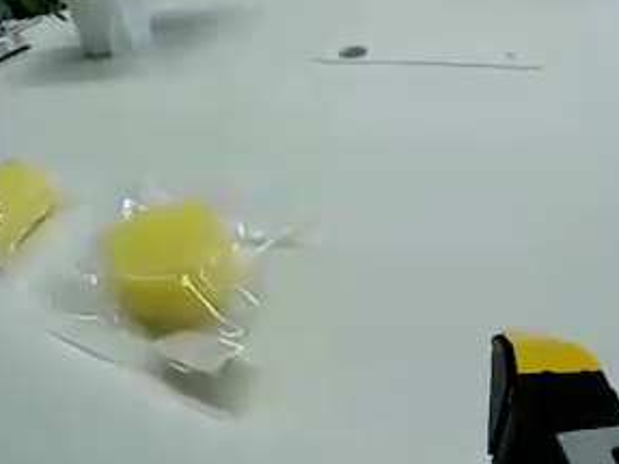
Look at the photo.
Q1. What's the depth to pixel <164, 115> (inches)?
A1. 19.2 inches

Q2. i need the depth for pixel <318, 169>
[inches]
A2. 14.7 inches

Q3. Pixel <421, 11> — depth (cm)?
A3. 66.9 centimeters

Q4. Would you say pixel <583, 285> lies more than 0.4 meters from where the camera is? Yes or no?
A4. no

